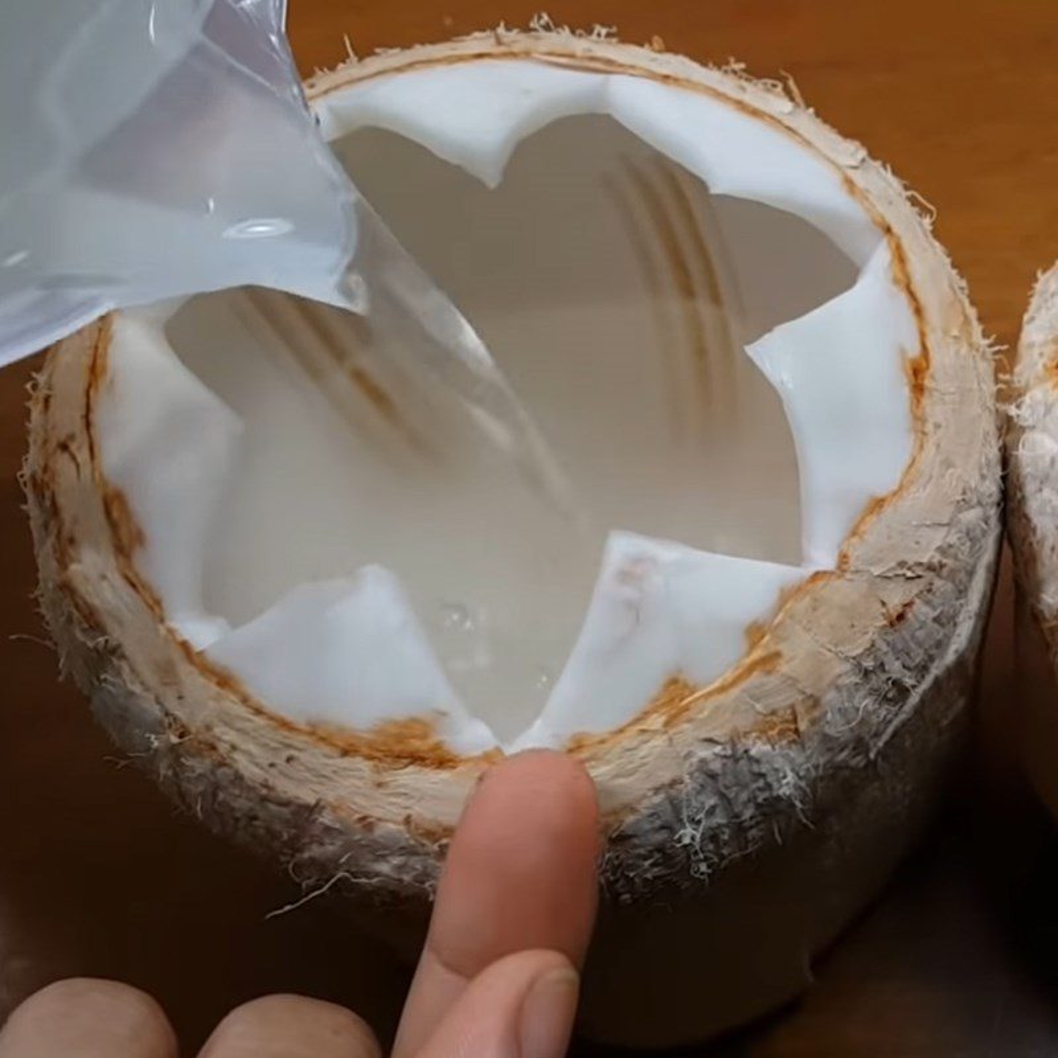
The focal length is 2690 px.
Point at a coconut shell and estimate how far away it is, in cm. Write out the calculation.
Pixel: (676, 776)
Endpoints: (97, 705), (977, 642)
Span in the image = √((977 - 97)² + (705 - 642)²) = 882 px
Real span ≈ 10.2 cm
Distance = focal length × real span / span in the image = 2690 × 10.2 / 882 = 31.1 cm
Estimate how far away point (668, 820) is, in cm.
30.1
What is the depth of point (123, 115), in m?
0.32
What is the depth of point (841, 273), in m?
0.34
